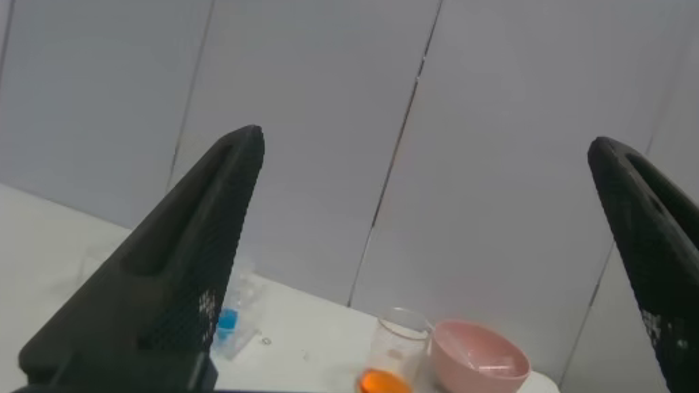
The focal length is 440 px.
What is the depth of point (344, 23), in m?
0.76
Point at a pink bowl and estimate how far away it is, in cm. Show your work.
Position in the image: (463, 338)
Opposite edges: (431, 355), (530, 366)
Size in pixels = √((530 - 431)² + (366 - 355)²) = 100 px
Actual size ≈ 14.9 cm
Distance = focal length · actual size / size in pixels = 440 · 14.9 / 100 = 65.6 cm
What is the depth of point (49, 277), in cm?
63.6
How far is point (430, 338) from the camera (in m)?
0.63
